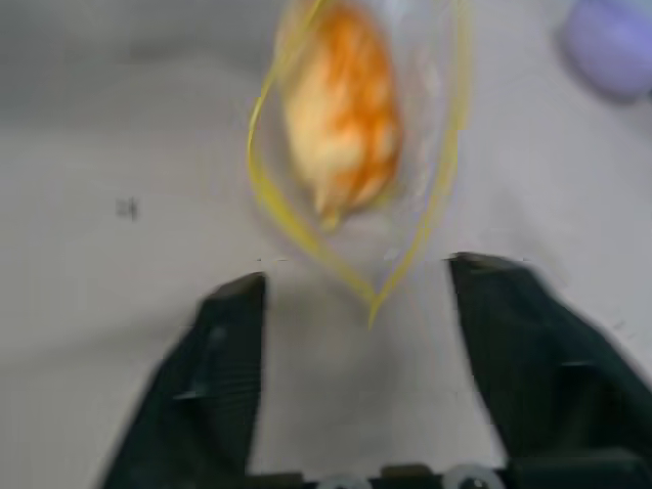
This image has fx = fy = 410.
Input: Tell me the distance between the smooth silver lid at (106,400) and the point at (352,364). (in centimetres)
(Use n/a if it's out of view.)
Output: n/a
